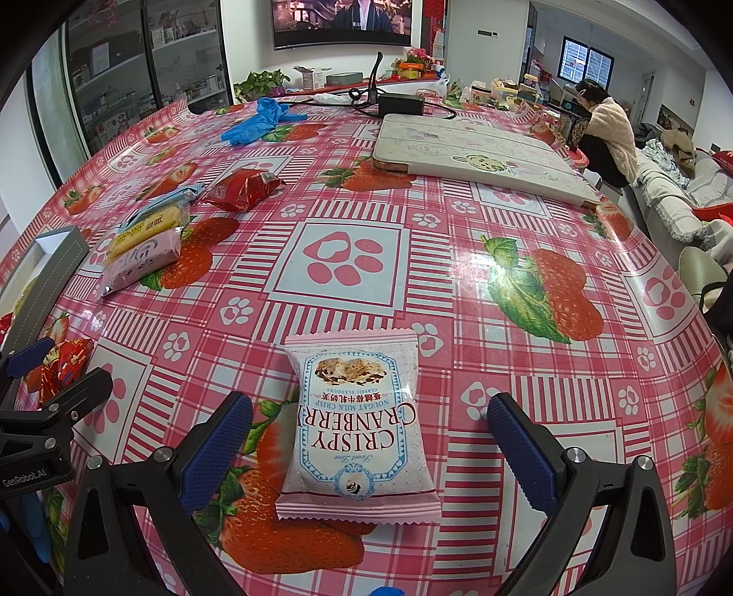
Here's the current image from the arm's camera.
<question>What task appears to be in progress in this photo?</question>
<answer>The gripper appears to be about to pick up a wrapped snack from the table.</answer>
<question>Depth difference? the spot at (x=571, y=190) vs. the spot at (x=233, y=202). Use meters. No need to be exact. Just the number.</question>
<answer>0.04</answer>
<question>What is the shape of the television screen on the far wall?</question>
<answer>Rectangular.</answer>
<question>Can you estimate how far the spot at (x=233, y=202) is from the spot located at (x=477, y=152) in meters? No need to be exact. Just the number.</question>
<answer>0.24</answer>
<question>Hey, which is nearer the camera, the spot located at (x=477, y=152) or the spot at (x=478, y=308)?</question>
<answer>spot at (x=478, y=308)</answer>
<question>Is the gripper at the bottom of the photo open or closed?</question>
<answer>It is open.</answer>
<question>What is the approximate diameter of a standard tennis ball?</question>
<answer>About 6.7 centimetres.</answer>
